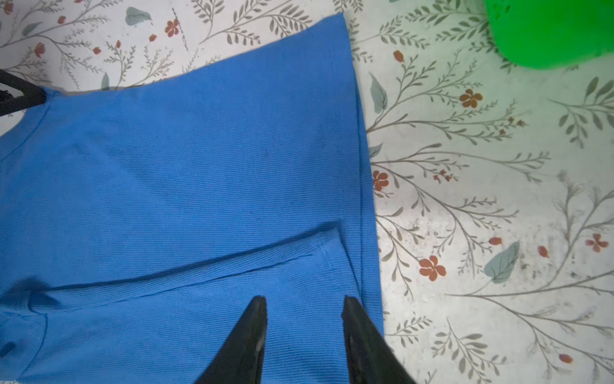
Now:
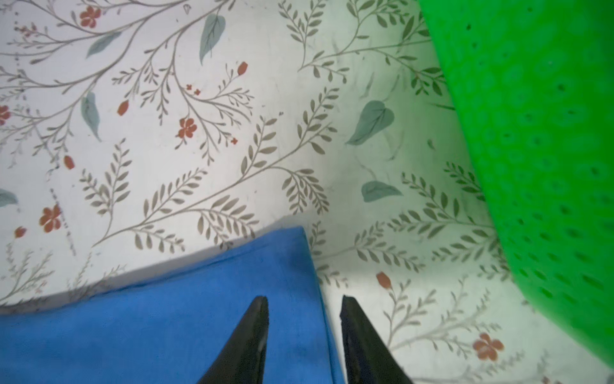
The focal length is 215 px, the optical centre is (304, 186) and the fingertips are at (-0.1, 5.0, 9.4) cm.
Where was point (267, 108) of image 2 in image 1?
out of view
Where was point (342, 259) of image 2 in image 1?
[369, 43]
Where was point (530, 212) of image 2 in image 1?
out of view
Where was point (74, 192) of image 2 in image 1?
[187, 9]
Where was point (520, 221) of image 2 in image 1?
out of view
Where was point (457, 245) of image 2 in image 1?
[455, 29]
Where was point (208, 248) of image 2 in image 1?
[276, 41]
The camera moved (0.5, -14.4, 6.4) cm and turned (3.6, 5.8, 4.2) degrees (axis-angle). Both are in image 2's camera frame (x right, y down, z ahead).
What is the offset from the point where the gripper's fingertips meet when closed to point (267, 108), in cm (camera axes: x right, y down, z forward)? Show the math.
Match in image 1: out of view, so can't triangulate
Depth ≈ 13.5 cm
Right of the camera ≈ -2.4 cm
Down from the camera ≈ -4.6 cm
From the fingertips = (right, down, depth) − fingertips = (-2.4, -4.6, 13.5) − (-0.1, 5.0, 9.4) = (-2.3, -9.6, 4.1) cm
Is that point where the fingertips would close? no
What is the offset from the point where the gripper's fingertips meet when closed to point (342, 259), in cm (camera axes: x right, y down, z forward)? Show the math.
Match in image 1: (369, 43)
Lens distortion: small, but non-square pixels can throw off triangulation
Depth ≈ 12.6 cm
Right of the camera ≈ 2.2 cm
Down from the camera ≈ 4.0 cm
From the fingertips = (right, down, depth) − fingertips = (2.2, 4.0, 12.6) − (-0.1, 5.0, 9.4) = (2.3, -1.0, 3.2) cm
Is that point where the fingertips would close? no
